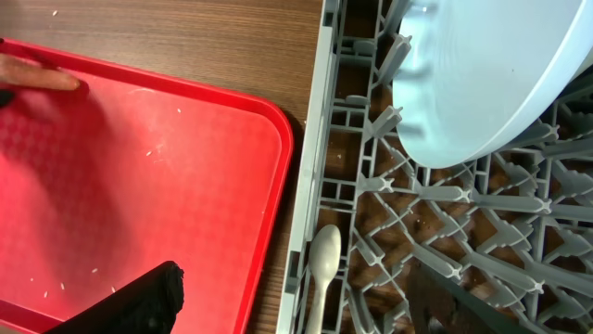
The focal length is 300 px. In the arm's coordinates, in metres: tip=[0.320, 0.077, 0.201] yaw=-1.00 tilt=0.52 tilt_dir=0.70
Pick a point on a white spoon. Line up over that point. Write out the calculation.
White spoon: pixel (326, 245)
Going straight down, the gripper lands at: (305, 231)
Error right in the image ~ 0.016 m
Error up in the image ~ -0.021 m
Image right, in the arm's axes = (cos(yaw), sin(yaw)) = (cos(-1.00), sin(-1.00)) = (0.540, -0.841)
Image up, in the arm's axes = (-sin(yaw), cos(yaw)) = (0.841, 0.540)
Move = error right * image right + error up * image up = 0.016 * (0.540, -0.841) + (-0.021) * (0.841, 0.540) = (-0.009, -0.025) m
Target = tip + move = (0.320, 0.077) + (-0.009, -0.025) = (0.311, 0.052) m
Distance to move = sqrt((-0.009)**2 + (-0.025)**2) = 0.027 m
Lined up already (within 0.02 m)? 0.027 >= 0.02, so no
